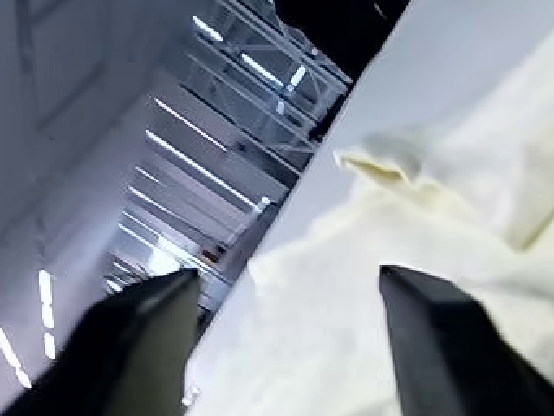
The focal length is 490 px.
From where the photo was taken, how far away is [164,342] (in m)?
0.079

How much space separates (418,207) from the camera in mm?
226

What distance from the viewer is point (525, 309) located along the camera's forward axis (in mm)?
113

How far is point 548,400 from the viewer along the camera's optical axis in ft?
0.182

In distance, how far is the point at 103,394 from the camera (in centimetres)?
6.2

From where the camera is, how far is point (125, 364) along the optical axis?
0.066 m

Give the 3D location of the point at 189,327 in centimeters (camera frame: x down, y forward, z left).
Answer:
(2.3, 9.3, 1.7)

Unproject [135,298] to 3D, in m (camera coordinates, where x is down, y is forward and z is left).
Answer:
(0.015, 0.081, 0.023)

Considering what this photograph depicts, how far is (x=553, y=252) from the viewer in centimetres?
12.2

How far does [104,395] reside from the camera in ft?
0.203

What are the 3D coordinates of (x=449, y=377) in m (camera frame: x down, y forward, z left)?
(0.022, 0.059, -0.022)

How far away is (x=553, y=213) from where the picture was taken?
0.130 m

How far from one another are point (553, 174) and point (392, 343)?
78 millimetres
